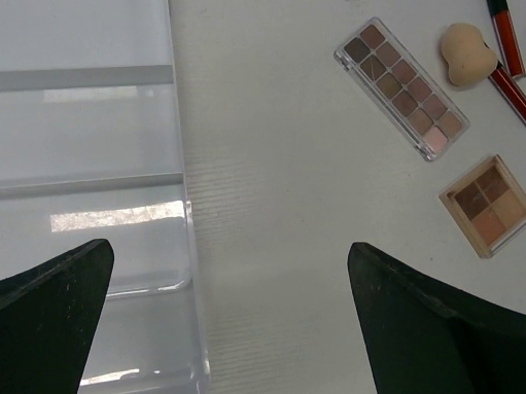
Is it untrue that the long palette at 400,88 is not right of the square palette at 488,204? no
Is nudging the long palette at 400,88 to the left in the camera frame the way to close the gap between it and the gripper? yes
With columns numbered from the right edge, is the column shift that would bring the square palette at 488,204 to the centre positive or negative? positive
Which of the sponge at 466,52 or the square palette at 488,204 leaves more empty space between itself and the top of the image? the square palette
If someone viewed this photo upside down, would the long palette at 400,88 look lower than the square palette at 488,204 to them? yes
